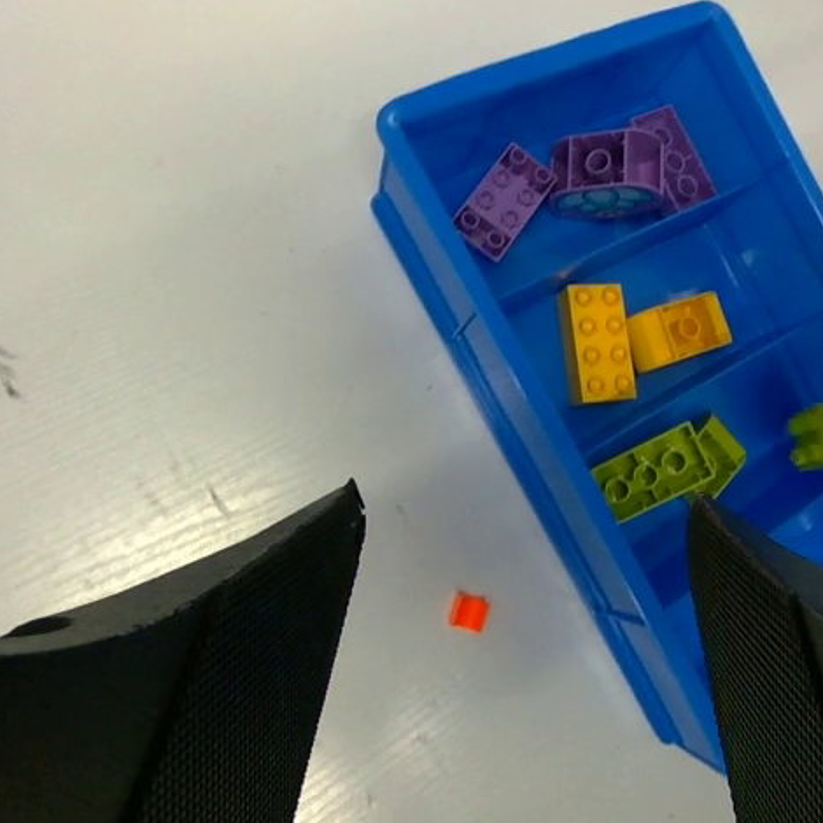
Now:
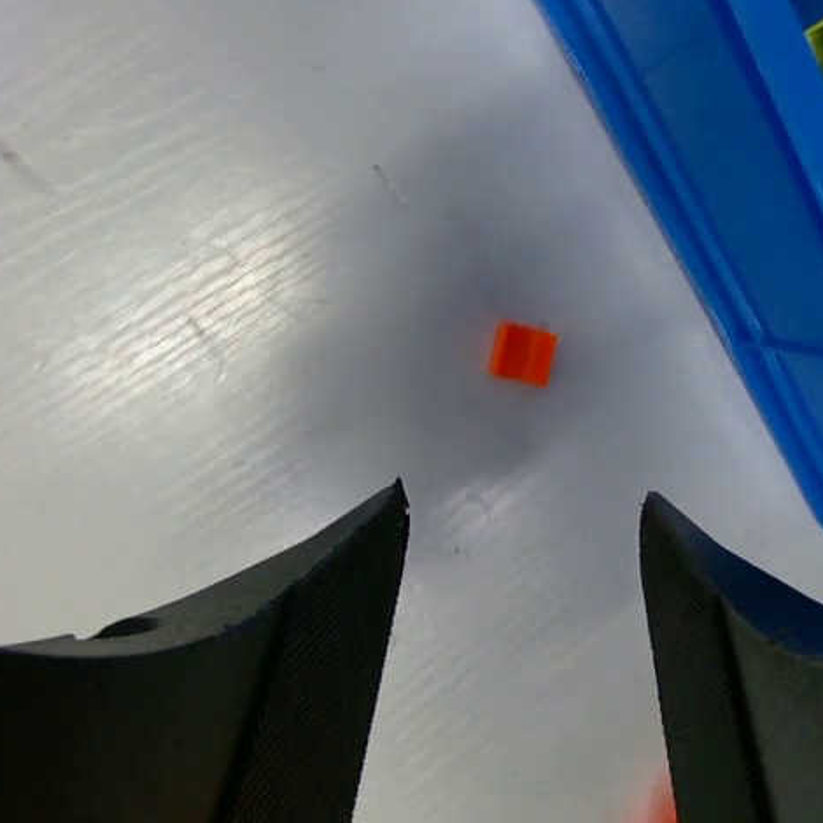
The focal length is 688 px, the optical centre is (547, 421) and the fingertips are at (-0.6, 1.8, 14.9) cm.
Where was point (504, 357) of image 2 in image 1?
[458, 613]
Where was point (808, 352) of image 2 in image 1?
[628, 619]
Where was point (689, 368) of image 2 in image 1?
[569, 626]
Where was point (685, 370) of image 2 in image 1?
[567, 627]
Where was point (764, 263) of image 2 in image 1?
[599, 570]
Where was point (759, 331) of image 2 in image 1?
[604, 606]
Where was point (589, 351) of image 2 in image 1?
[509, 612]
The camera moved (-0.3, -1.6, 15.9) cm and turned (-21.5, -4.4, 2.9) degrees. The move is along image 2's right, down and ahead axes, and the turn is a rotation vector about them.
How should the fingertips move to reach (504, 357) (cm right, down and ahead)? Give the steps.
In image 1: (458, 613)
Lens distortion: small, but there's too little parallax to triangulate reliably
Depth ≈ 20.0 cm
Right of the camera = (x − centre x) × depth / focal length = (504 − 547) × 20.0 / 688 = -1.2 cm
Down from the camera = (y − centre y) × depth / focal length = (357 − 421) × 20.0 / 688 = -1.9 cm
From the fingertips = (right, down, depth) − fingertips = (-1.2, -1.9, 20.0) − (-0.6, 1.8, 14.9) = (-0.6, -3.7, 5.1) cm
Would closing now pinch that exact spot? no
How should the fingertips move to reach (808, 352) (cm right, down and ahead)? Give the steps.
In image 1: (628, 619)
Lens distortion: small
With the camera's turn undone = (628, 619) rotated by (21.5, 4.4, -2.9) degrees = (682, 351)
Shift in x = 682 − 808 = -126 px
Pixels from centre = 682 − 547 = 135 px
Depth = (focal length × move right − pixels from centre × move ahead) / shift = (688 × (-0.3) − 135 × 15.9) / (-126) = (-206.4 − 2146.5) / (-126) = -2352.9 / (-126) = 18.7 cm
Right of the camera = (x − centre x) × depth / focal length = (808 − 547) × 18.7 / 688 = 7.1 cm
Down from the camera = (y − centre y) × depth / focal length = (352 − 421) × 18.7 / 688 = -1.9 cm
From the fingertips = (right, down, depth) − fingertips = (7.1, -1.9, 18.7) − (-0.6, 1.8, 14.9) = (7.7, -3.7, 3.8) cm
Would closing now pinch that exact spot? no
